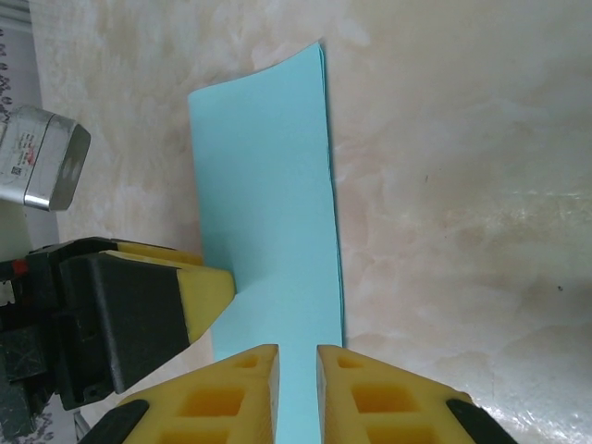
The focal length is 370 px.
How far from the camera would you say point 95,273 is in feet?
0.487

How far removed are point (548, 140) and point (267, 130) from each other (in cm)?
11.8

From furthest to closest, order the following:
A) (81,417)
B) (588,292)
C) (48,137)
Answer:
(81,417), (48,137), (588,292)

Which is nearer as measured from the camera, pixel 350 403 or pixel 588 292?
pixel 350 403

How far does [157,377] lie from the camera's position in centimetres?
32.4

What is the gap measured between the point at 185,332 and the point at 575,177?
0.154 meters

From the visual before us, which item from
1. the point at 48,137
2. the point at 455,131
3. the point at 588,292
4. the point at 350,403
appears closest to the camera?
the point at 350,403

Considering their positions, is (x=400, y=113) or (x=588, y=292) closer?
(x=588, y=292)

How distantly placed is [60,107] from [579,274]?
0.605 m

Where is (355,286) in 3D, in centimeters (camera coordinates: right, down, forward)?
(2.4, 2.4, 14.8)

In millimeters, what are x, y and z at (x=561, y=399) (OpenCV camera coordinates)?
(72, 47, 98)

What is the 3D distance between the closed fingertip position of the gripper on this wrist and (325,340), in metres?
0.072

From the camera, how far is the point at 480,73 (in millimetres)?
105

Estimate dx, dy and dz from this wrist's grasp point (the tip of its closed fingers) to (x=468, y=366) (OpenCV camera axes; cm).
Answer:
(5.5, 1.0, 2.3)

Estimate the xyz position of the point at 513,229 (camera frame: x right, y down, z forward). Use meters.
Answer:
(0.062, 0.001, 0.103)

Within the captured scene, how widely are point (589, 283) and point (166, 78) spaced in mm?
260

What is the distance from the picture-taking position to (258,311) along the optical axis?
0.641 feet

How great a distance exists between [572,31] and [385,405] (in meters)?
0.099

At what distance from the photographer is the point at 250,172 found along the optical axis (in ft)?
0.622

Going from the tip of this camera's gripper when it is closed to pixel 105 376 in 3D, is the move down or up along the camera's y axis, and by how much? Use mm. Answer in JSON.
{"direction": "down", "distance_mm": 30}

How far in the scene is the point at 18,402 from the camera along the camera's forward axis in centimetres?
13.5

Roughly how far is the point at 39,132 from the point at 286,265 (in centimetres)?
12.3

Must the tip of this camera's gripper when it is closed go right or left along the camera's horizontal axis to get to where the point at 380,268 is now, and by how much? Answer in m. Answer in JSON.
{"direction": "right", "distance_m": 0.031}

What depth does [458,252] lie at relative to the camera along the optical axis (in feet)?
0.378

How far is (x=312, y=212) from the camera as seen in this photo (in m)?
0.161

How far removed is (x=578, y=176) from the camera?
0.091 meters

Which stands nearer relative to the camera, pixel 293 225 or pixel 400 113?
pixel 400 113
